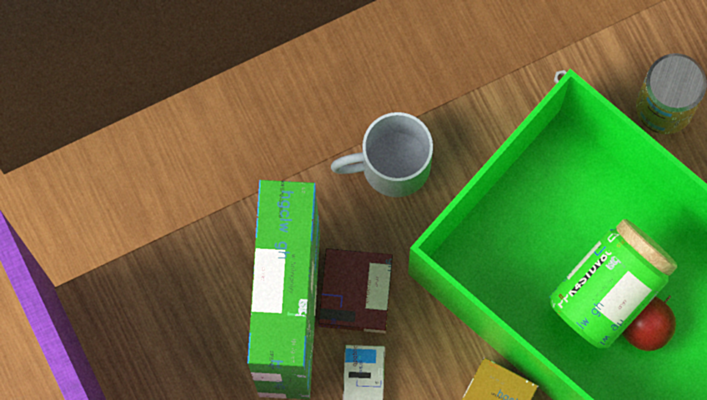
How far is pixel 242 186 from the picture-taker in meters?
3.750

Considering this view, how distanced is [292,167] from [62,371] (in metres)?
1.177

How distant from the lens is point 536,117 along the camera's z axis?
9.673 ft

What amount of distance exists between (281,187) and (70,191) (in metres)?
1.011

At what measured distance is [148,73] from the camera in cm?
360.7

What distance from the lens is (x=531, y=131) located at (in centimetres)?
300.3

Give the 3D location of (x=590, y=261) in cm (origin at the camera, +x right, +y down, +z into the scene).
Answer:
(25.5, 6.6, 295.1)

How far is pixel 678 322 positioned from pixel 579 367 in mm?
121

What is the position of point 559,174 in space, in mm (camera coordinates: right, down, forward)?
(232, -29, 3082)

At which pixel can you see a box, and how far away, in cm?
[355,290], 303.5 cm

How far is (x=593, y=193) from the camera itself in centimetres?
307.8

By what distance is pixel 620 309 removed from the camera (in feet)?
9.641

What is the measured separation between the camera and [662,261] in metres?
2.932

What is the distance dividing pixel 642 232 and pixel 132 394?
1.940ft

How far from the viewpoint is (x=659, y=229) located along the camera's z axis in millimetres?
3070
